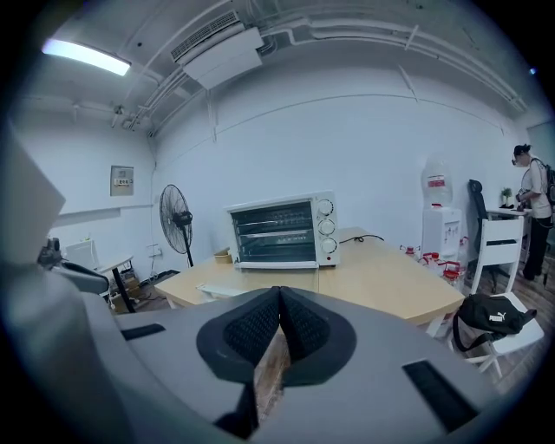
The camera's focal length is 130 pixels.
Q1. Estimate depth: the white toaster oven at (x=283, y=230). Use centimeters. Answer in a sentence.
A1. The distance from the camera to the white toaster oven at (x=283, y=230) comes out to 48.7 centimetres.

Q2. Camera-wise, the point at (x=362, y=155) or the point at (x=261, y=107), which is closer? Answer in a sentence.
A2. From the camera's viewpoint, the closer of the point at (x=362, y=155) and the point at (x=261, y=107) is the point at (x=362, y=155).

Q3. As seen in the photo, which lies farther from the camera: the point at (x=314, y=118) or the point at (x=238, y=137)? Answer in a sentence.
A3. Comparing the point at (x=238, y=137) and the point at (x=314, y=118), the more distant object is the point at (x=238, y=137).

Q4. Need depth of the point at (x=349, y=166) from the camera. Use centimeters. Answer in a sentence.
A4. The camera is separated from the point at (x=349, y=166) by 111.0 centimetres.

